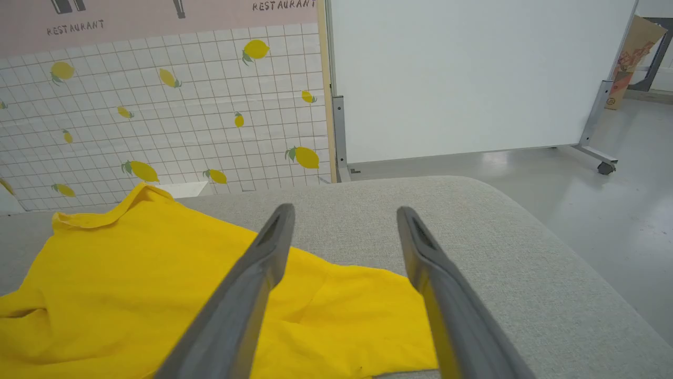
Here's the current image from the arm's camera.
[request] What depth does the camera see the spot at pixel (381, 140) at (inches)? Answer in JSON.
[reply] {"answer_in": 43.9}
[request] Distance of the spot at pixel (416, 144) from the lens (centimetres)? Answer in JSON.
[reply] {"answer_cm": 113.6}
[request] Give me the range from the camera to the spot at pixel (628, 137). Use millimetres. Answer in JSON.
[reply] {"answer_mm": 1277}
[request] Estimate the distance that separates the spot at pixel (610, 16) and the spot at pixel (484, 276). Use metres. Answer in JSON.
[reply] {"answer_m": 1.303}
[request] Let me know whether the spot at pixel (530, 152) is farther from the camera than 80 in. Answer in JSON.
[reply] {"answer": false}
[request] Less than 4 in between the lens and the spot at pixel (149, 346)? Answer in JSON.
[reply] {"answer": false}
